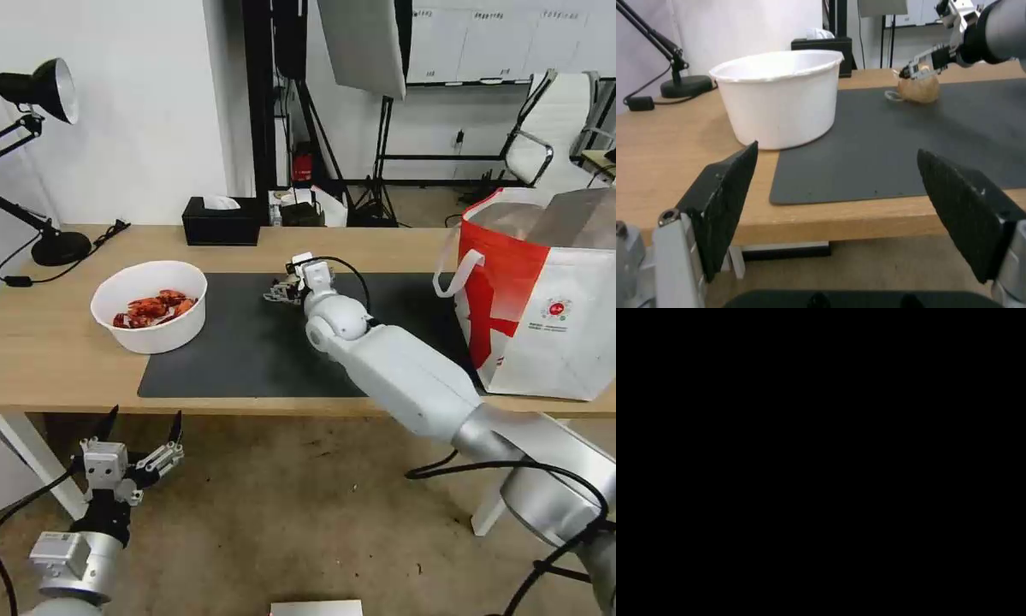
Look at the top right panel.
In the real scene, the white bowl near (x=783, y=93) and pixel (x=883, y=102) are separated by 0.282m, point to point.
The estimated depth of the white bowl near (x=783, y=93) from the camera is 0.281m.
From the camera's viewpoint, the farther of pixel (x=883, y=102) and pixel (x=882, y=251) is pixel (x=882, y=251).
